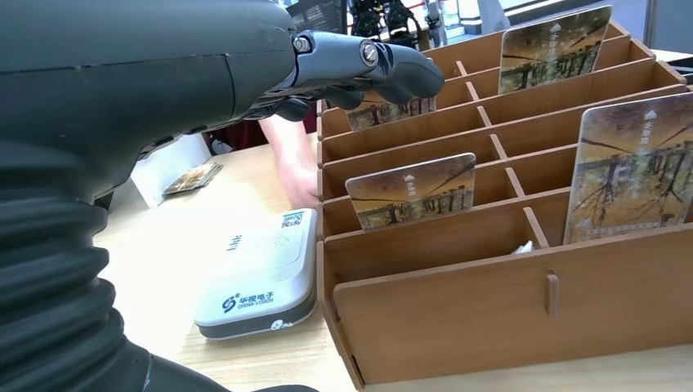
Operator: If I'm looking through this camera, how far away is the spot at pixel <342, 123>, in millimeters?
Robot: about 212 mm
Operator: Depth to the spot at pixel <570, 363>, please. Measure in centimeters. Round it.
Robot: about 16 cm
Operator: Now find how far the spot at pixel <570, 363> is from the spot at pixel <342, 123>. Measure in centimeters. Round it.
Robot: about 17 cm
